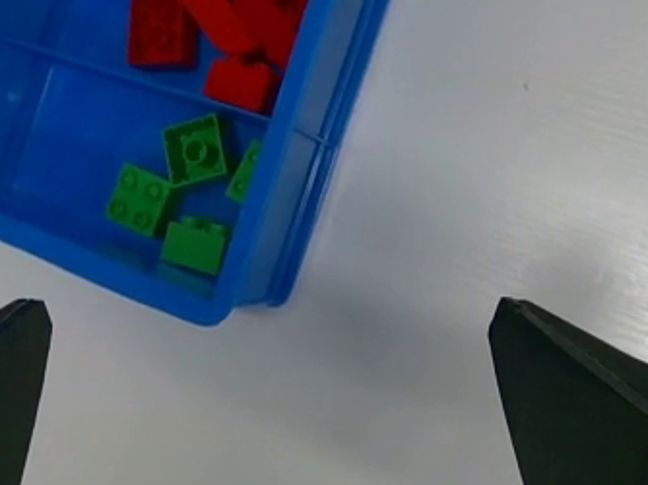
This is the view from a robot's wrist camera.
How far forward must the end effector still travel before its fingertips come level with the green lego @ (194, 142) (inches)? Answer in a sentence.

Moving straight along its axis, the tool tip reaches the level of the green lego @ (194, 142) after 7.8 in.

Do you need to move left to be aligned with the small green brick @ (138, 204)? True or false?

True

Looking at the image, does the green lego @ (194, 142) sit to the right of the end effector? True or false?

False

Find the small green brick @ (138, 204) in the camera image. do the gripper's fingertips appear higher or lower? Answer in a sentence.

The gripper's fingertips are lower in the camera image.

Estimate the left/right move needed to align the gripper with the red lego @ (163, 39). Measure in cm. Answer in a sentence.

The left/right gap between the gripper fingers and the red lego @ (163, 39) measures 5.7 cm to the left.

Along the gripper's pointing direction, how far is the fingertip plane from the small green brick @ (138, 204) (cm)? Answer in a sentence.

Looking down the gripper's axis, the fingertips are behind the small green brick @ (138, 204) by 18.2 cm.

